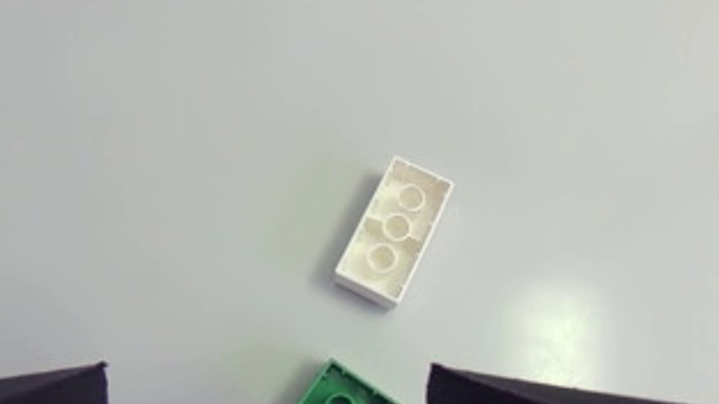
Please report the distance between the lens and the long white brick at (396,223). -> 238 mm
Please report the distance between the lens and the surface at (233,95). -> 285 mm
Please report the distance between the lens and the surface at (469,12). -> 315 mm
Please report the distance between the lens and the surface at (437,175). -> 271 mm
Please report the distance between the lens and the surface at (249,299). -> 242 mm
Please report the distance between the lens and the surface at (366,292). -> 232 mm
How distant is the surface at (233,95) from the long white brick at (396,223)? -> 121 mm
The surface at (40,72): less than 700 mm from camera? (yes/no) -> yes
